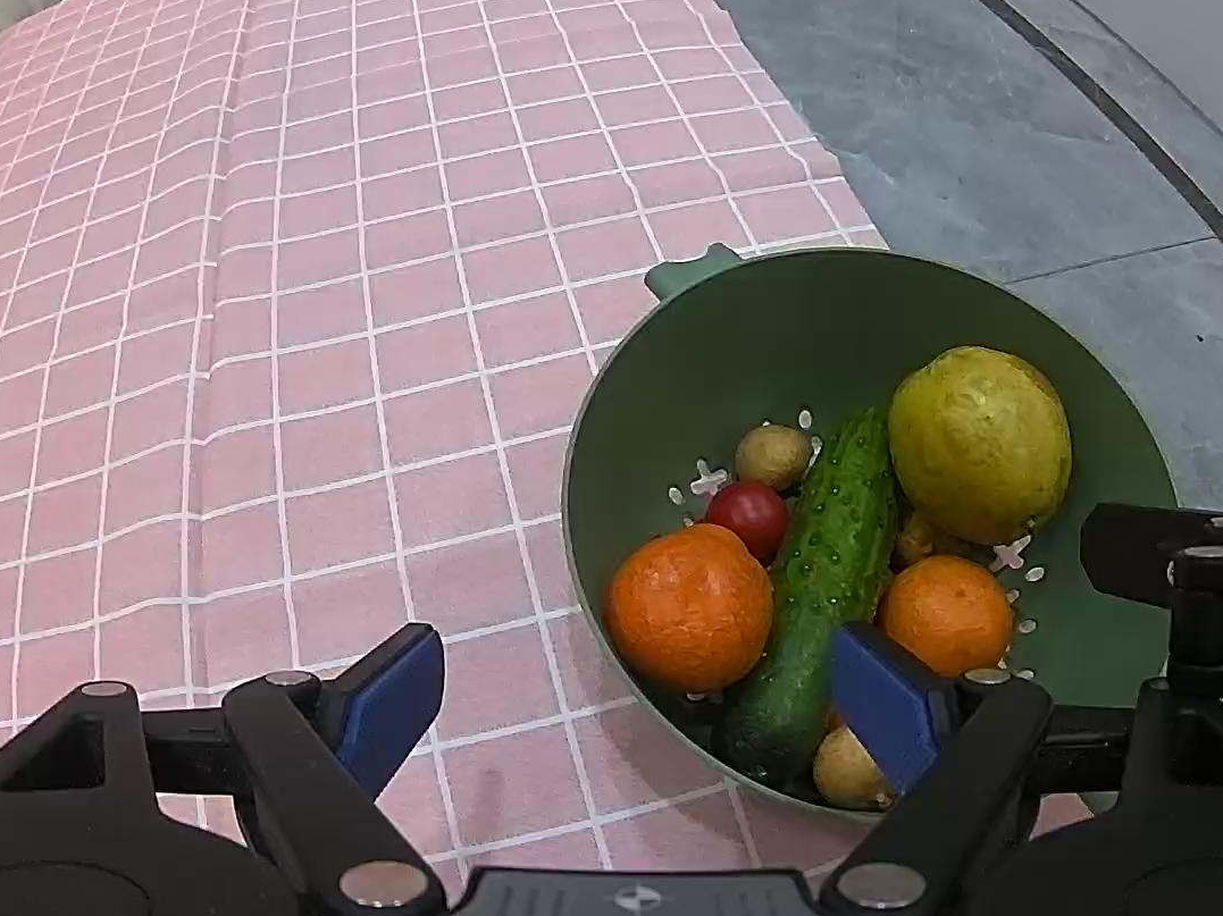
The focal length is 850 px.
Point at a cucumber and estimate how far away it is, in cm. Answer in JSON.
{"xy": [830, 568], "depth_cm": 26.2}
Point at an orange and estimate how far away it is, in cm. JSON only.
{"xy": [690, 598], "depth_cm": 23.5}
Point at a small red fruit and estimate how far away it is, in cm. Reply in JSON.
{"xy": [754, 501], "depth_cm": 30.2}
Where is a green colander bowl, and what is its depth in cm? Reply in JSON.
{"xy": [811, 337], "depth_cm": 31.5}
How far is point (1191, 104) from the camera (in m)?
1.212
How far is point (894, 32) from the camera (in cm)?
128.5
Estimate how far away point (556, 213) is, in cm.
42.2
